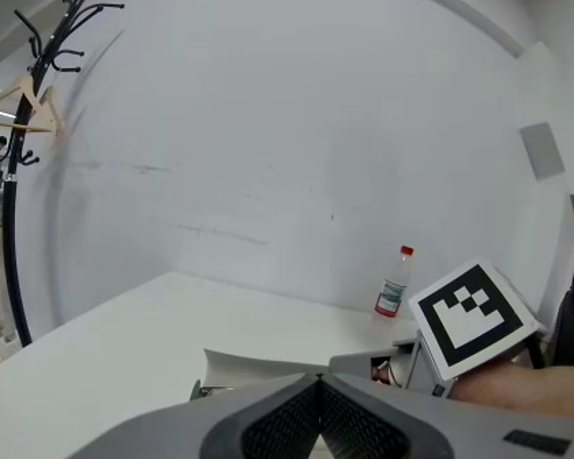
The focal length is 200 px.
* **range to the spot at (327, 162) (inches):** 23.2
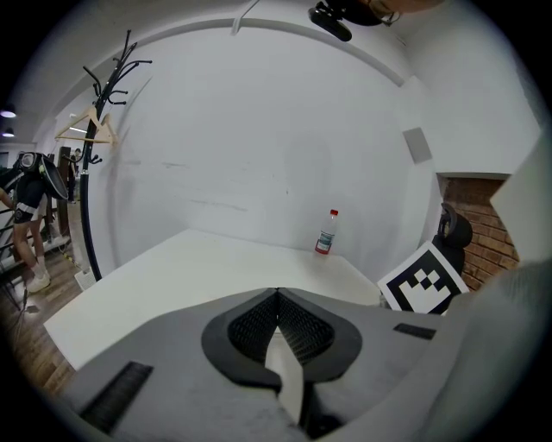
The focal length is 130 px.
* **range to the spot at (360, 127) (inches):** 22.3
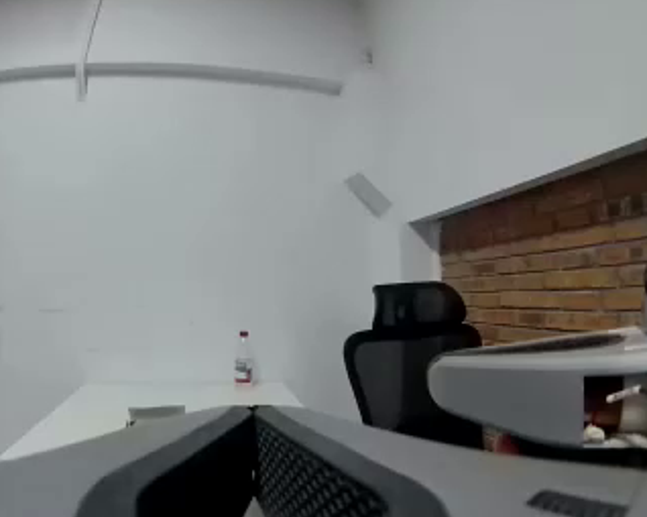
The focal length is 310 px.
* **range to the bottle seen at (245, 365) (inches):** 43.8
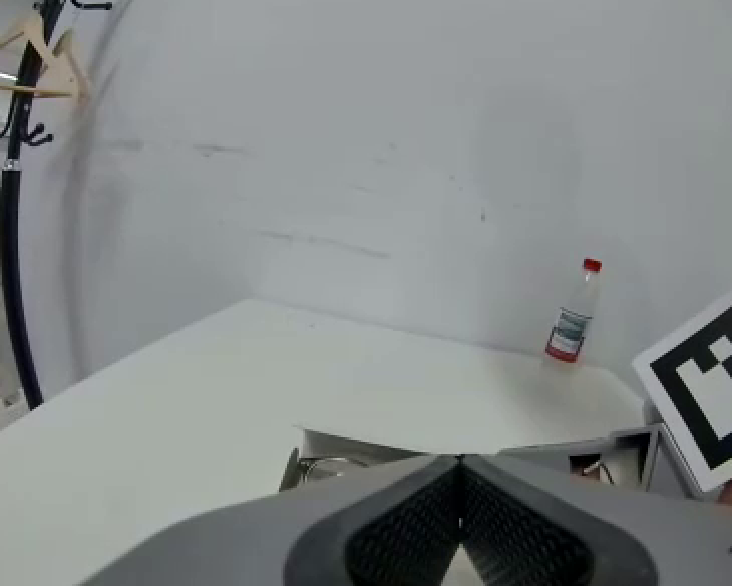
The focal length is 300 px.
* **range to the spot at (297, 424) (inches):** 12.6
